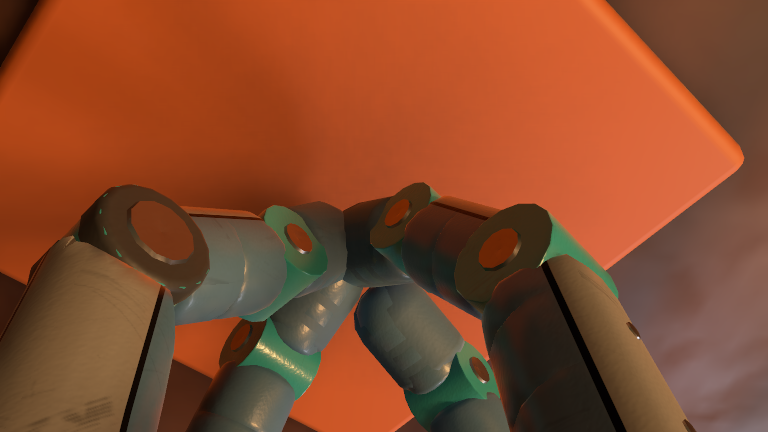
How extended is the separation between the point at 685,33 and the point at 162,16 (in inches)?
3.98

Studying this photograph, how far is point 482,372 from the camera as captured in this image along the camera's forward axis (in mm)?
122

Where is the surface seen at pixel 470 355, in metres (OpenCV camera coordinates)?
(0.017, 0.027, 0.124)

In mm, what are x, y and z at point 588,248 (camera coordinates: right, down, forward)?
(47, 7, 147)

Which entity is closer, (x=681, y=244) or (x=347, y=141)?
(x=347, y=141)

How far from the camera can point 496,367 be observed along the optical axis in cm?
6.8

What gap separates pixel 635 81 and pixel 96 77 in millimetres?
103

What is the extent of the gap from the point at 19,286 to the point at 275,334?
0.081 meters

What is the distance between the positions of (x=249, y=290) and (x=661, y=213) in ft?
0.323

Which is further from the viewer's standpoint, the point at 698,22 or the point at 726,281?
the point at 726,281

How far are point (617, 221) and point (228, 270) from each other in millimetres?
95

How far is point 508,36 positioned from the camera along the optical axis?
0.119 meters

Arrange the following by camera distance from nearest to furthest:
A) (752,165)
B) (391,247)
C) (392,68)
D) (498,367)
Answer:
1. (498,367)
2. (391,247)
3. (392,68)
4. (752,165)

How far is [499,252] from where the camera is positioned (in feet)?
0.252

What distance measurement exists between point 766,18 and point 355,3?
82 mm

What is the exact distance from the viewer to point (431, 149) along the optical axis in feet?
0.430

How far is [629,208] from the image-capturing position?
141mm

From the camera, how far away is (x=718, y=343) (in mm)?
178

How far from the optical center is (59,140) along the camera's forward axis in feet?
0.414

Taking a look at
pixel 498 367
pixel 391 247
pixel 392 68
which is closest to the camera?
pixel 498 367

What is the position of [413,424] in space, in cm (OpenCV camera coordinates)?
(0.9, 6.3, 19.1)

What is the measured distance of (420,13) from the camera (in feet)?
0.379

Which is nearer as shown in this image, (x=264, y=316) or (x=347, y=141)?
(x=264, y=316)
